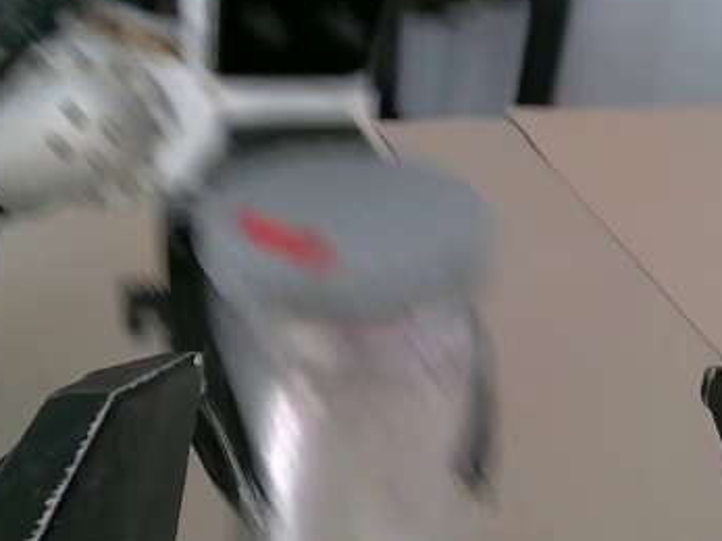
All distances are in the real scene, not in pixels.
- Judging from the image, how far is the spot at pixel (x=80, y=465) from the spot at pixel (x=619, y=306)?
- 44.4 cm
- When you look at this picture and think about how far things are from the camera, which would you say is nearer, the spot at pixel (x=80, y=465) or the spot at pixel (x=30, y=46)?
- The spot at pixel (x=80, y=465)
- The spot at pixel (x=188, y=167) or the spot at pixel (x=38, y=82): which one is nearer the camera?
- The spot at pixel (x=188, y=167)
